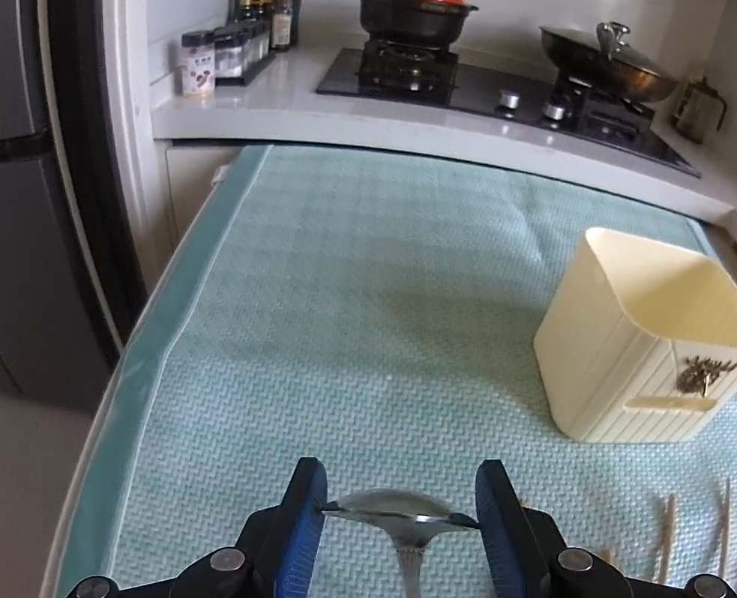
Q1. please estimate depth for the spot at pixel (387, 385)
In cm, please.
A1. 35.6 cm

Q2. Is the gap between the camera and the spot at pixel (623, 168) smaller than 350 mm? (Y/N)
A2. N

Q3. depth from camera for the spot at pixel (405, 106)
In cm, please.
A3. 70.8 cm

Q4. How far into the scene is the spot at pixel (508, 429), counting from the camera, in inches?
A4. 13.3 in

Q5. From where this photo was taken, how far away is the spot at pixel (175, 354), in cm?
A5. 35.7 cm

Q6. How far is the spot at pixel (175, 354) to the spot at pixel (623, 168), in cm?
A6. 70.3 cm

